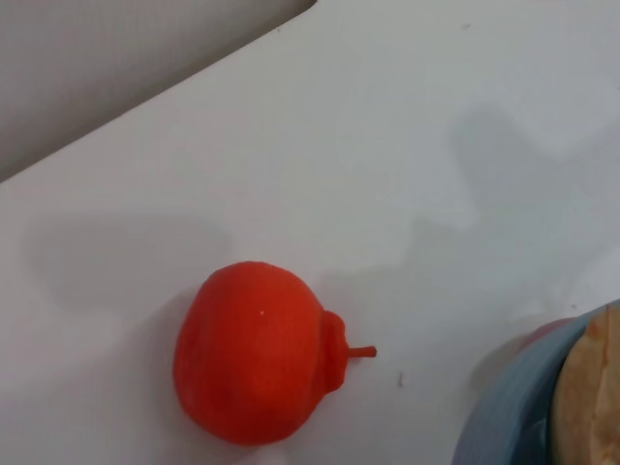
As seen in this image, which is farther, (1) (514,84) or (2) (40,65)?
(1) (514,84)

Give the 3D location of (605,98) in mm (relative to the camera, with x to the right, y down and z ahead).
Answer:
(212, -96, 418)

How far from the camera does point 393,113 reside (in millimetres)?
385

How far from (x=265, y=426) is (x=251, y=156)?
0.165m

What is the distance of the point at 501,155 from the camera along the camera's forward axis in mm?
385

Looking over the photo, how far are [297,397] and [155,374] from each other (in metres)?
0.082

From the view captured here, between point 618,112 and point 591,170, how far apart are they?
0.057 metres

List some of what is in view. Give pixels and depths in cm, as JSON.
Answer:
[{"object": "red toy fruit", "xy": [257, 352], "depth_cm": 24.9}]

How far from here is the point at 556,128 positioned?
1.314 feet

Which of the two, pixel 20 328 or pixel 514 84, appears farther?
pixel 514 84

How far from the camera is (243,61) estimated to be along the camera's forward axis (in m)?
0.383

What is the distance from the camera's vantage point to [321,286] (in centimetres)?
33.0

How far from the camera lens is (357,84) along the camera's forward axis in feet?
1.278

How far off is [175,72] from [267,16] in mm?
80

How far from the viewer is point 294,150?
362 mm

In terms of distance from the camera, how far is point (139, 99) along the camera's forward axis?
0.397m

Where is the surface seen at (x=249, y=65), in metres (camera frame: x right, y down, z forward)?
(-0.035, -0.110, 0.382)
